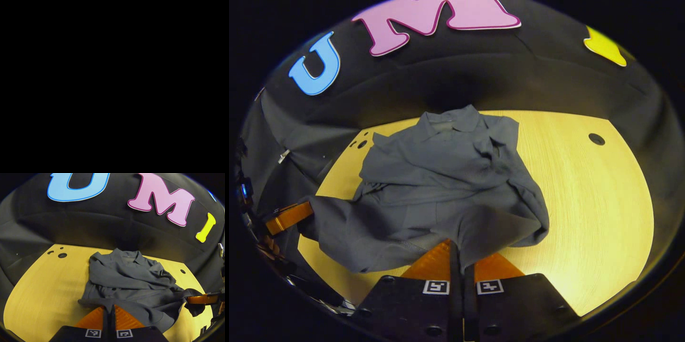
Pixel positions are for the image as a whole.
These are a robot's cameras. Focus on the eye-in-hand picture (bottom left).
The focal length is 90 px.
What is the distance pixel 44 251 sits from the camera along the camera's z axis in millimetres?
523

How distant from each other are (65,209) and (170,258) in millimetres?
780

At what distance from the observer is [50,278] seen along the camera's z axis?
0.31 meters

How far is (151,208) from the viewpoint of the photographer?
1.113 feet

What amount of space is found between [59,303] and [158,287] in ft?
1.26

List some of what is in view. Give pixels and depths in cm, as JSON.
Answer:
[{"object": "dark grey collared garment", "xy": [127, 280], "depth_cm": 32.2}, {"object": "yellow table", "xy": [42, 295], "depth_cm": 22.8}]

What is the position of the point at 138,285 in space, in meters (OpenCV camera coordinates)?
(0.096, 0.116, 0.309)

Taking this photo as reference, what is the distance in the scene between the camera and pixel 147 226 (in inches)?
16.45

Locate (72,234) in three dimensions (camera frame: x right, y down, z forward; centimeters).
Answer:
(-22.7, -15.5, 46.9)

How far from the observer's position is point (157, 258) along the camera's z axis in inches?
24.17

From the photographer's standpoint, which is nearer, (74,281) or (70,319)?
(70,319)

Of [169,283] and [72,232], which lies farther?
[72,232]

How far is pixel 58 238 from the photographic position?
0.49 m

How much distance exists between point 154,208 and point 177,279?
478mm

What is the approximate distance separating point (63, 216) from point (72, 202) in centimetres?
10.0

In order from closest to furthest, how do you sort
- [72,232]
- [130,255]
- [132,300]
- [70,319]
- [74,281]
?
[70,319], [132,300], [74,281], [72,232], [130,255]

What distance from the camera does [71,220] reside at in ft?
1.30

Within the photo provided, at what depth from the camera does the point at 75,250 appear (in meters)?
0.51
